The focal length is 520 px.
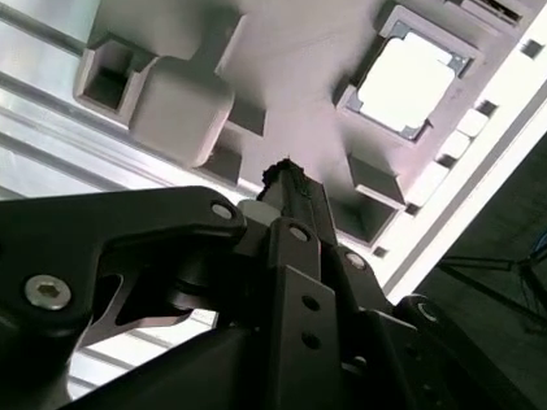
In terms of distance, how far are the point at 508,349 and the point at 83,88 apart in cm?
156.1

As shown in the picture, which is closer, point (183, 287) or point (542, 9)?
point (183, 287)

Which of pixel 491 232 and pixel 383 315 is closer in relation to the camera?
pixel 383 315

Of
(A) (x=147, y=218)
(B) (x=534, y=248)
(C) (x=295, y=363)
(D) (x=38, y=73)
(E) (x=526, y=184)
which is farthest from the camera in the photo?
(B) (x=534, y=248)

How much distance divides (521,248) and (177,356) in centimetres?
143.4

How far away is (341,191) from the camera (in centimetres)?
34.2

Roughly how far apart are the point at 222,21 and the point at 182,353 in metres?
0.227

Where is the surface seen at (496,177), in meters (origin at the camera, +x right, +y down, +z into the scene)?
(0.146, -0.018, 0.341)

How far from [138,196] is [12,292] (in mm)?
40

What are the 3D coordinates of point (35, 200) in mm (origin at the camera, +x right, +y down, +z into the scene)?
(-42, -1, 89)

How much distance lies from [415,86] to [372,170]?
0.059 metres

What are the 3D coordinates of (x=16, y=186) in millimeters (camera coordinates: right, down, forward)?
(-178, -13, 350)

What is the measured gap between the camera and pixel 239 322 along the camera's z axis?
0.108 m

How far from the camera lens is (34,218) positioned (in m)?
0.087

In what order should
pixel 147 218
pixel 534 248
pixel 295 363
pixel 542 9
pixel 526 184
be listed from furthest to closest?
pixel 534 248 → pixel 526 184 → pixel 542 9 → pixel 147 218 → pixel 295 363

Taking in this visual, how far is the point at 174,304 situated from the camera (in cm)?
11.2

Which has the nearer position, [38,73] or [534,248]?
[38,73]

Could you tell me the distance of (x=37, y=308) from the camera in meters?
0.071

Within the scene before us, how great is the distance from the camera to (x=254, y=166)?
33.4cm

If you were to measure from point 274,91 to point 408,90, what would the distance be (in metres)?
0.077

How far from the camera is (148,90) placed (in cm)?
16.8

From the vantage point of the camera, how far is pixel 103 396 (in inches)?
2.60

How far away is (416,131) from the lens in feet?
1.012
